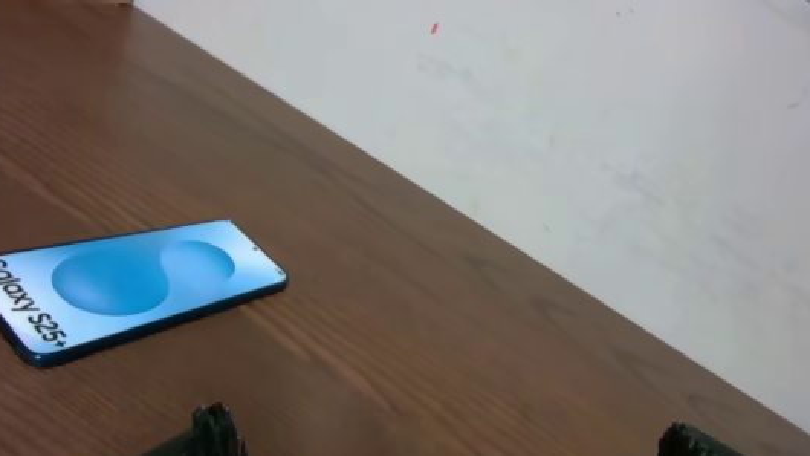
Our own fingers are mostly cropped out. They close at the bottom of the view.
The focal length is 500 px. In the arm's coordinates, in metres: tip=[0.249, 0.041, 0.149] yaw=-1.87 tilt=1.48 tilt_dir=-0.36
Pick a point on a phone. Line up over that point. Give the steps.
Phone: at (126, 288)
Where the gripper would land: below the image
Error right in the image ≈ -0.123 m
Error up in the image ≈ 0.172 m
Image right, in the arm's axes = (cos(yaw), sin(yaw)) = (cos(-1.87), sin(-1.87)) = (-0.295, -0.956)
Image up, in the arm's axes = (-sin(yaw), cos(yaw)) = (0.956, -0.295)
Move = error right × image right + error up × image up = -0.123 × (-0.295, -0.956) + 0.172 × (0.956, -0.295) = (0.201, 0.067) m
Goal = tip + move = (0.249, 0.041) + (0.201, 0.067) = (0.450, 0.108) m
Length of the move = √(0.201² + 0.067²) = 0.212 m
Already lined up (within 0.02 m)? 0.212 ≥ 0.02, so no
